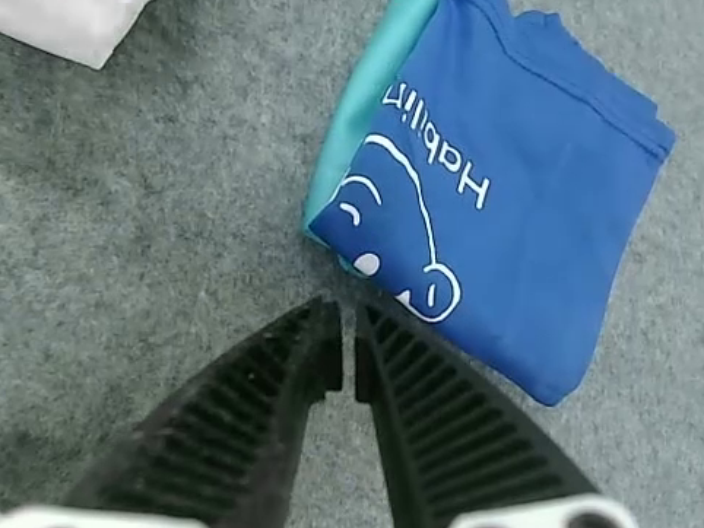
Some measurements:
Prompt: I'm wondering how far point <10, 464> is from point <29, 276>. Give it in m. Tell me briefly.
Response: About 0.061 m apart.

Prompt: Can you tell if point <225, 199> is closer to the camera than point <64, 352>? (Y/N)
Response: N

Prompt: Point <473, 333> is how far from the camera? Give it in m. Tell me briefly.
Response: Maybe 0.305 m.

